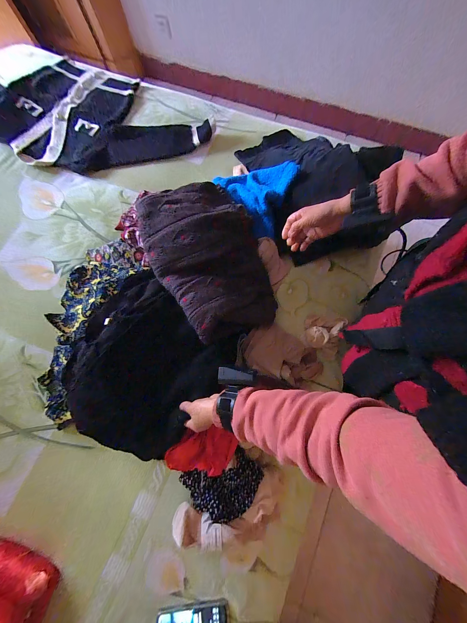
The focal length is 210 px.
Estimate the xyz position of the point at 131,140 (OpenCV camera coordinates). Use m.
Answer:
(-0.372, -0.620, 0.773)

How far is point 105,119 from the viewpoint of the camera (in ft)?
2.524

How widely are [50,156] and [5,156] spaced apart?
0.141m

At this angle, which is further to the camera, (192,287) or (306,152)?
(306,152)

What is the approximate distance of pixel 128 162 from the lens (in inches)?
31.30

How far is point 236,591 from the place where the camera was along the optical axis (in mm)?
498

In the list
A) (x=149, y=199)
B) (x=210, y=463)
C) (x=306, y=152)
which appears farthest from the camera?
(x=306, y=152)

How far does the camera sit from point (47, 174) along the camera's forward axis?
79.0 centimetres

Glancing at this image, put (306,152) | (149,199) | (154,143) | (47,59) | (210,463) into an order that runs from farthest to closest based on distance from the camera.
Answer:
(47,59)
(154,143)
(306,152)
(149,199)
(210,463)

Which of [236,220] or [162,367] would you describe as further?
[236,220]

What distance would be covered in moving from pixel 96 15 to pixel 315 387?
2.160 meters

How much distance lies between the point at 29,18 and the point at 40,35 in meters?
0.066

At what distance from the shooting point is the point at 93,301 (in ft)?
1.863

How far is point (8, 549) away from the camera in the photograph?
51.5 cm

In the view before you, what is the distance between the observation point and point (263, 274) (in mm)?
621

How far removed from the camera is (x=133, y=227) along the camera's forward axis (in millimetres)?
655

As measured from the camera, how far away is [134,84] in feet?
2.824

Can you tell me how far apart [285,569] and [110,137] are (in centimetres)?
142.8

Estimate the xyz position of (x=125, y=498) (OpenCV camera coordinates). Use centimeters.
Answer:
(-26.9, 46.9, 53.2)

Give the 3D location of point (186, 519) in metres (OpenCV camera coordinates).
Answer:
(-0.112, 0.493, 0.503)

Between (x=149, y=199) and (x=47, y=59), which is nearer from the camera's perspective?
(x=149, y=199)

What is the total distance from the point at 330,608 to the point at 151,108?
2.116 metres

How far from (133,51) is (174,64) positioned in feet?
0.875
